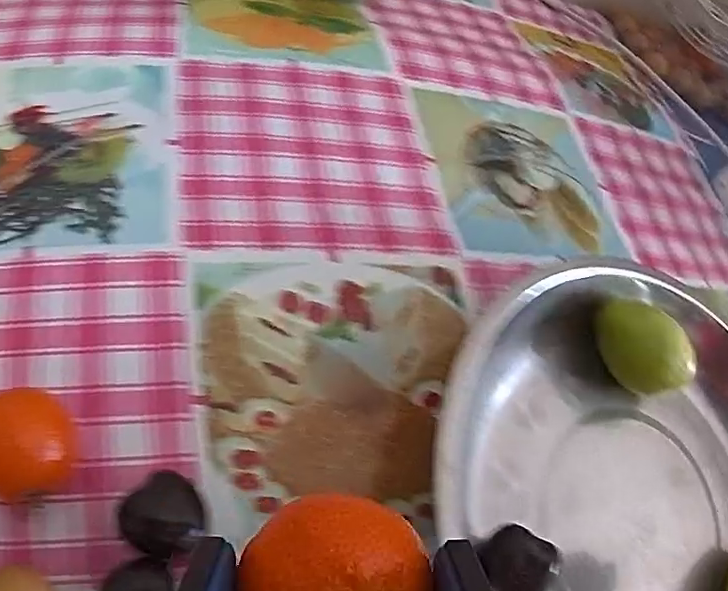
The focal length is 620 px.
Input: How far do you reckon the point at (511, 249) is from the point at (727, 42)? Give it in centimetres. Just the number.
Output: 31.7
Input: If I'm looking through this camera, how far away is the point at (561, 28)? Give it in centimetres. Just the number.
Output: 46.6
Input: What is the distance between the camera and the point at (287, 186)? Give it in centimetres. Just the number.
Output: 26.7
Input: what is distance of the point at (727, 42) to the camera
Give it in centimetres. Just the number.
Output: 40.8
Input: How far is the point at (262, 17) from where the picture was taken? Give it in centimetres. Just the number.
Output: 33.0
